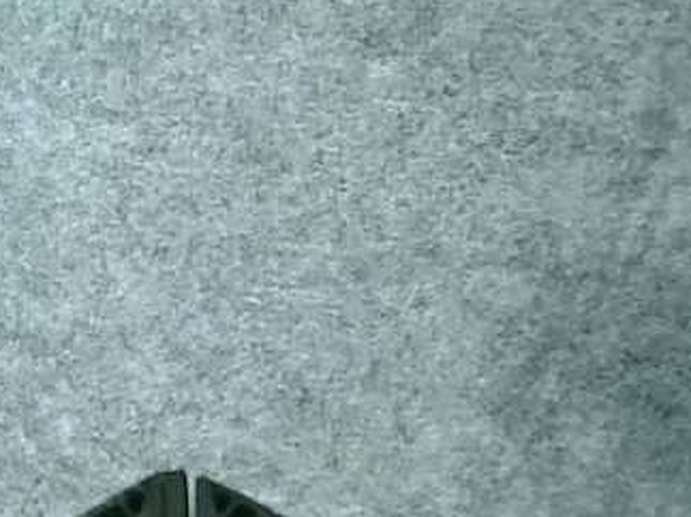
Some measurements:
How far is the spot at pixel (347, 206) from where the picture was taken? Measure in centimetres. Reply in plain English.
The distance from the camera to the spot at pixel (347, 206) is 22.6 centimetres.
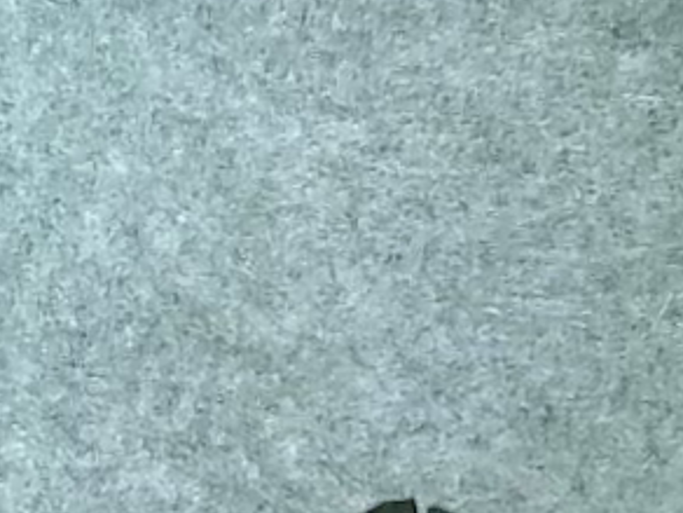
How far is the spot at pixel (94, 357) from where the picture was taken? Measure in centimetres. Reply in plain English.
The distance from the camera to the spot at pixel (94, 357) is 27.9 centimetres.
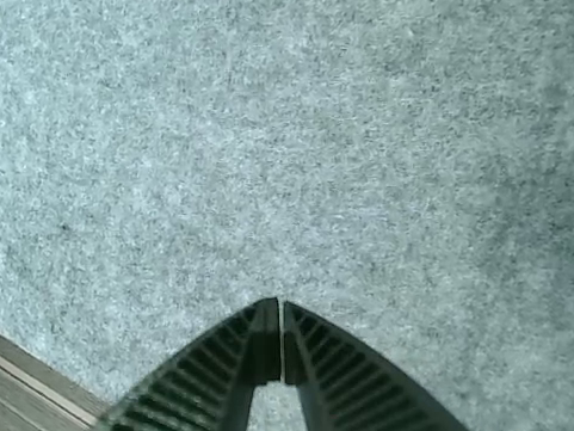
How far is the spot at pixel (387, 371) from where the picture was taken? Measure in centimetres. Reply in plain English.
The distance from the camera to the spot at pixel (387, 371) is 10.1 centimetres.
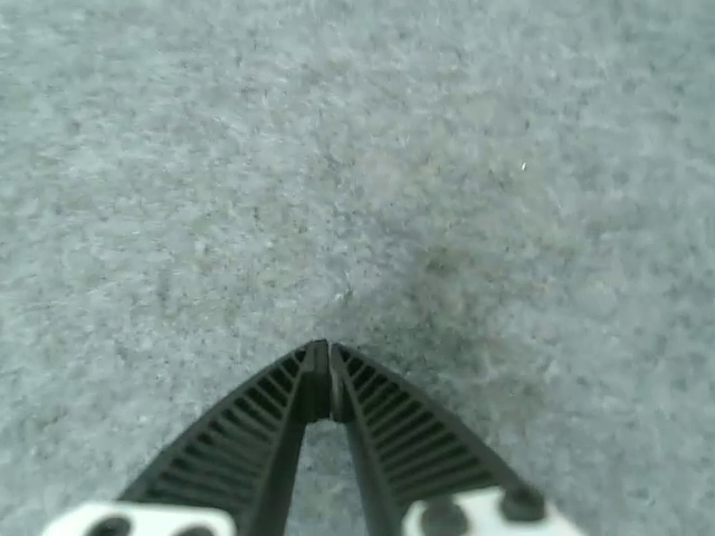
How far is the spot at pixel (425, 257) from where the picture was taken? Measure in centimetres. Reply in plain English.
The distance from the camera to the spot at pixel (425, 257) is 19.5 centimetres.
